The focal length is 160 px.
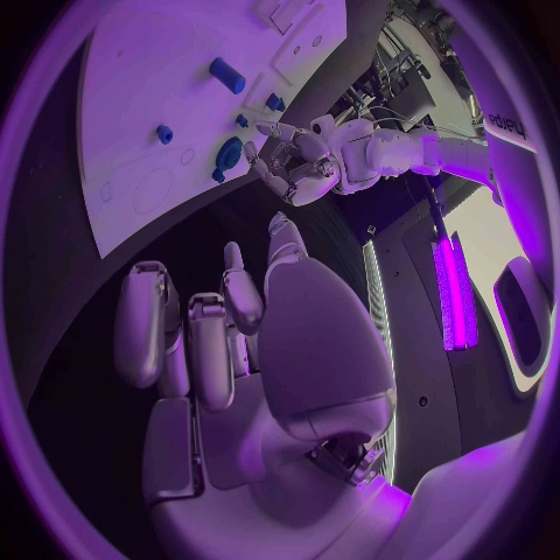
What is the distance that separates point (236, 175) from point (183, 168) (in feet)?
0.700

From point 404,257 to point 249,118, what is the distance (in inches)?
114.37

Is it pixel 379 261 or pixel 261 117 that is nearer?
pixel 261 117

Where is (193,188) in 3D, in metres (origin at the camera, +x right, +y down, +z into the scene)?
(-0.157, -0.139, 0.256)

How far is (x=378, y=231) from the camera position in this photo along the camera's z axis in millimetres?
2860

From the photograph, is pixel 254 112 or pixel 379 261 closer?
pixel 254 112

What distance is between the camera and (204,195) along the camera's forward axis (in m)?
0.335

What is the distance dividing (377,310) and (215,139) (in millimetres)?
2577

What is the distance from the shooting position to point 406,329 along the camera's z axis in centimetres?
158.4

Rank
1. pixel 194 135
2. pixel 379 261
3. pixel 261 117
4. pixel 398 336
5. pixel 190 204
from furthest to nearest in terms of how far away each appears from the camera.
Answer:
pixel 379 261 → pixel 398 336 → pixel 190 204 → pixel 261 117 → pixel 194 135

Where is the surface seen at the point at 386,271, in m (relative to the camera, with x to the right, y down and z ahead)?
(1.903, -0.112, 2.303)

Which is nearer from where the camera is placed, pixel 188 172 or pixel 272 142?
pixel 188 172

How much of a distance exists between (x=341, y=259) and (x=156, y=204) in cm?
218.0

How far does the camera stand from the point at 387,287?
2142 millimetres

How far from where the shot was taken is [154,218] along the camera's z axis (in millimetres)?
211

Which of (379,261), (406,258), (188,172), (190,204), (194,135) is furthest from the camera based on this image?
(379,261)

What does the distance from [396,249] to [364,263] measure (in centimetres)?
66.9

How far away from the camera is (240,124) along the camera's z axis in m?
0.211

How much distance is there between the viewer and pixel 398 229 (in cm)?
248.1

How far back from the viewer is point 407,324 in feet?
5.235

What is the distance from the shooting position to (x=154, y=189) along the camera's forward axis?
0.169 metres

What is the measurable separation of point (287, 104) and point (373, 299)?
2599mm

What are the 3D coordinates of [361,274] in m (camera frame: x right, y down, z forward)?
(1.475, -0.065, 2.486)
